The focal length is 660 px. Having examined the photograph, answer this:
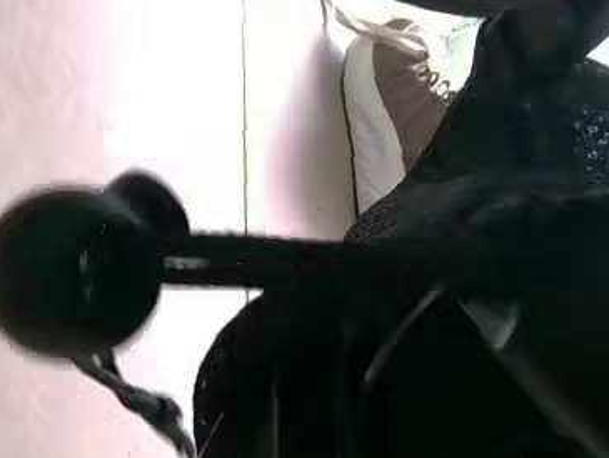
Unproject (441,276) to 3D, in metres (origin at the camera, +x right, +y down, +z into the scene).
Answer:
(0.015, 0.005, 0.074)

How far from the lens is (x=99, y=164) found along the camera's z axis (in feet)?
0.78

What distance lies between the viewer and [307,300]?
0.241ft

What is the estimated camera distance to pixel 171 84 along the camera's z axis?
0.30 metres

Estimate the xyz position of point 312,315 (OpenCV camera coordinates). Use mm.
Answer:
(1, 10, 73)

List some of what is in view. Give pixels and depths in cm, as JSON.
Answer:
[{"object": "toggle", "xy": [75, 273], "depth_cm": 6.6}]

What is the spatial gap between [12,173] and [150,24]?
12.3 cm

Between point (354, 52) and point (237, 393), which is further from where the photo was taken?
point (354, 52)

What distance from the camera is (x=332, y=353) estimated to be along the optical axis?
71 millimetres

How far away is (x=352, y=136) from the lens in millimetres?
542

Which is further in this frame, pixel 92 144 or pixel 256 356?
pixel 92 144

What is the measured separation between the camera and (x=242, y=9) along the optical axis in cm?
40.3

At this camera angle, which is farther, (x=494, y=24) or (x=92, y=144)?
(x=92, y=144)

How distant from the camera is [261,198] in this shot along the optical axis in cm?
36.5

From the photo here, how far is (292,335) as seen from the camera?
2.85 inches

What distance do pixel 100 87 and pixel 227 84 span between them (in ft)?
0.38

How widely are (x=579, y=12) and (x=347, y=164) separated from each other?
1.291 feet

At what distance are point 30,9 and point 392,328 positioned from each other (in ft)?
0.67
